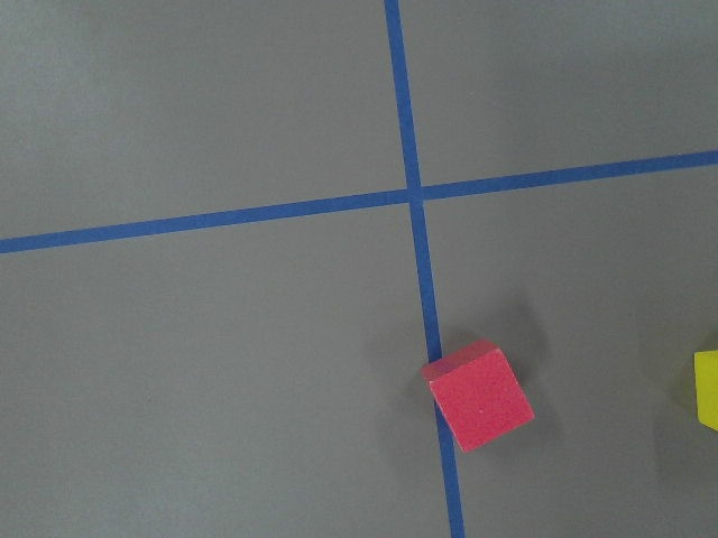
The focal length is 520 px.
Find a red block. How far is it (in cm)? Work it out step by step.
Position in the image: (478, 396)
Edges: (456, 351), (499, 436)
Size in pixels = √((499 − 456)² + (436 − 351)²) = 95 px
Actual size ≈ 6.2 cm
Depth = focal length × actual size ÷ size in pixels = 520 × 6.2 ÷ 95 = 33.9 cm
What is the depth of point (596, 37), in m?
0.372
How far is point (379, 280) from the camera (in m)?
0.376
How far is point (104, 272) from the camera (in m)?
0.376
